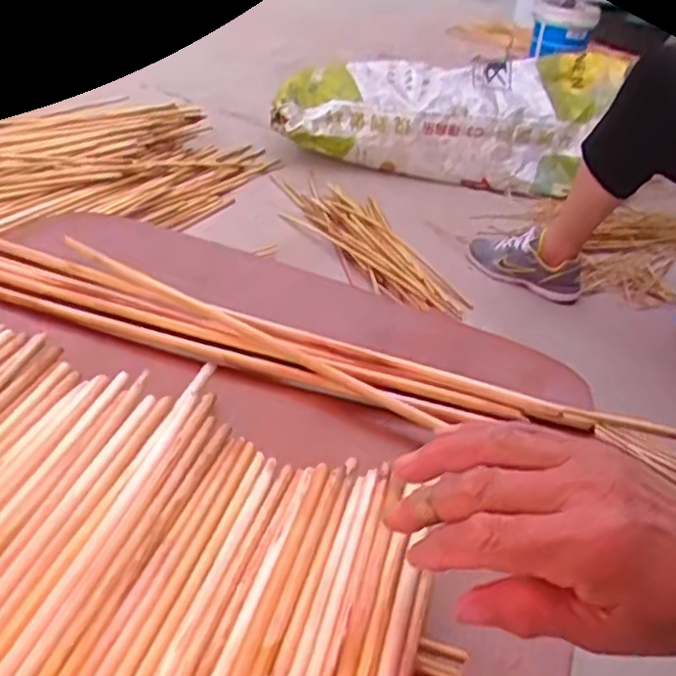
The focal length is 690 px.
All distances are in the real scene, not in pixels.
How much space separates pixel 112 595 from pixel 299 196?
1410mm

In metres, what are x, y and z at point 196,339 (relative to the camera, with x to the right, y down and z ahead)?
(-0.115, 0.001, 0.559)

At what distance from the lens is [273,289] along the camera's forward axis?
2.117 feet

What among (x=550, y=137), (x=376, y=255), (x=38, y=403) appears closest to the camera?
(x=38, y=403)

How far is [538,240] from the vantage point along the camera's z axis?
4.666ft

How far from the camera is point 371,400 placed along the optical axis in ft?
1.676

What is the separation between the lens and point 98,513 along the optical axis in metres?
0.391

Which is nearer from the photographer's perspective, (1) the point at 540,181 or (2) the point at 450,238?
(2) the point at 450,238

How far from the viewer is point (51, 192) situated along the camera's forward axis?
146.1 centimetres

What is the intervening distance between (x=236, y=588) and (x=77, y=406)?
16.7 cm

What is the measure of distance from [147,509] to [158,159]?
1.425m

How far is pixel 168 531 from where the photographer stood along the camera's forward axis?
0.388m

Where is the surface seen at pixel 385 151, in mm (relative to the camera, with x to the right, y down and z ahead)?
(124, -485, 1793)

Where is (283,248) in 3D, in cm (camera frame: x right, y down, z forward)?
(-11.9, -19.5, 150.3)

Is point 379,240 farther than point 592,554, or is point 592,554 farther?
point 379,240

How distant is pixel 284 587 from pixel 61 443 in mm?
169

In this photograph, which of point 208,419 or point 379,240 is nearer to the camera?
point 208,419

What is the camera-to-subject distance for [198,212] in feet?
5.077

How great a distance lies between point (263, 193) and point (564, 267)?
2.441 ft

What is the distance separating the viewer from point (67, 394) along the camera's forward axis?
46.0 cm

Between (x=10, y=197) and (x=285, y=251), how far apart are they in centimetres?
57.9

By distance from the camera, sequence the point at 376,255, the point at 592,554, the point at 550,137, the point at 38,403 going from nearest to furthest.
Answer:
the point at 592,554
the point at 38,403
the point at 376,255
the point at 550,137

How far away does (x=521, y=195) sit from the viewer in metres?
1.779
